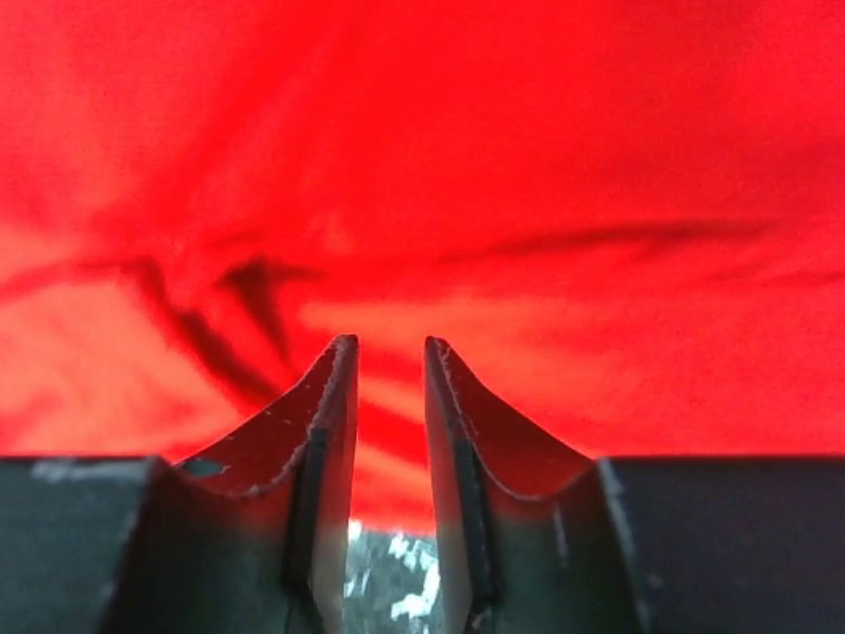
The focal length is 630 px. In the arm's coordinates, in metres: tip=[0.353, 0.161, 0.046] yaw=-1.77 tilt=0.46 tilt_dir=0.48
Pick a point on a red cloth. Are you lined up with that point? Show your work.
Red cloth: pixel (568, 129)
Going straight down, the gripper lands at: (425, 283)
Offset right in the picture: about 0.033 m
Offset up in the picture: about 0.047 m
Picture right, in the arm's axes = (cos(yaw), sin(yaw)) = (cos(-1.77), sin(-1.77)) = (-0.198, -0.980)
Picture up, in the arm's axes = (-sin(yaw), cos(yaw)) = (0.980, -0.198)
Move = offset right * picture right + offset up * picture up = 0.033 * (-0.198, -0.980) + 0.047 * (0.980, -0.198) = (0.040, -0.042) m
New position = tip + move = (0.353, 0.161) + (0.040, -0.042) = (0.393, 0.119) m
Distance to move = sqrt(0.040^2 + (-0.042)^2) = 0.058 m
Lined up (within 0.02 m)? 0.058 >= 0.02, so no
